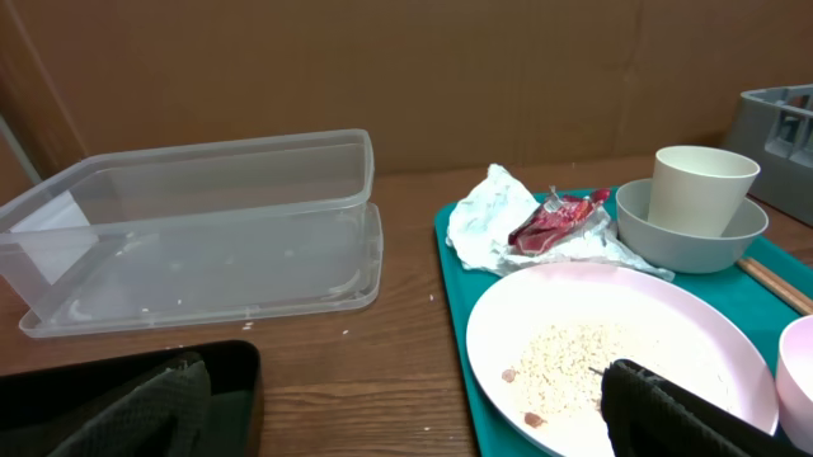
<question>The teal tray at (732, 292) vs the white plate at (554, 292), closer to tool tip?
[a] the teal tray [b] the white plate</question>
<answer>[b] the white plate</answer>
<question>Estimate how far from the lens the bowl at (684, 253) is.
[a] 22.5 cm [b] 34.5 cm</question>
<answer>[b] 34.5 cm</answer>
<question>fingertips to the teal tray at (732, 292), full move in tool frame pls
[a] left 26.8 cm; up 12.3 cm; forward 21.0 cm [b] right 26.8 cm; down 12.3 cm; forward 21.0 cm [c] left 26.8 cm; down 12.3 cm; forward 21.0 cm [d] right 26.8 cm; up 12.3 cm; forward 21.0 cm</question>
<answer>[b] right 26.8 cm; down 12.3 cm; forward 21.0 cm</answer>
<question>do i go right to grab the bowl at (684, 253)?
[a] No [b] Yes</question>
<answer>[b] Yes</answer>
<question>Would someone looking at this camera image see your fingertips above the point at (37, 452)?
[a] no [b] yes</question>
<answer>[b] yes</answer>
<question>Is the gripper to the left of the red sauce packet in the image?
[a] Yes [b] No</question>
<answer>[a] Yes</answer>
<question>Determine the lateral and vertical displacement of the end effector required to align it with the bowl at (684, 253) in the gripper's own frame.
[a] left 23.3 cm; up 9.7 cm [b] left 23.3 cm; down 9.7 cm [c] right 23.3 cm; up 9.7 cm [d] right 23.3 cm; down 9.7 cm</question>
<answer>[d] right 23.3 cm; down 9.7 cm</answer>
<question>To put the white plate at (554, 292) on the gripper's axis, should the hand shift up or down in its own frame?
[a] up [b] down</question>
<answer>[b] down</answer>
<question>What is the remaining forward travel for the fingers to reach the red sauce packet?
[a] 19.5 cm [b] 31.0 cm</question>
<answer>[b] 31.0 cm</answer>
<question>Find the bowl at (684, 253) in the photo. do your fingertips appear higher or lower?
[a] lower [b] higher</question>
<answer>[a] lower</answer>
